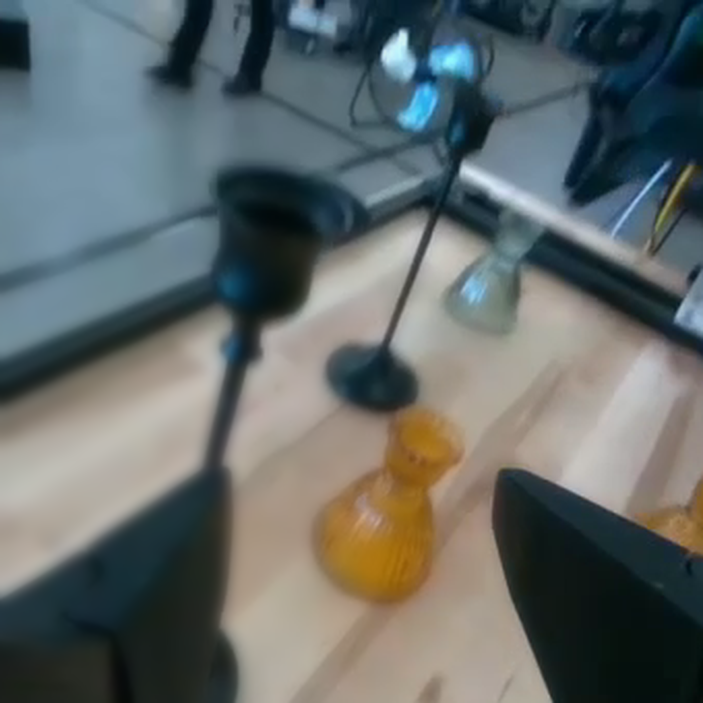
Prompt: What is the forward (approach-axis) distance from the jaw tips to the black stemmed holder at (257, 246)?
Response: 2 in

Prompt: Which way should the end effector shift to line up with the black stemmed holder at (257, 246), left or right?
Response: left

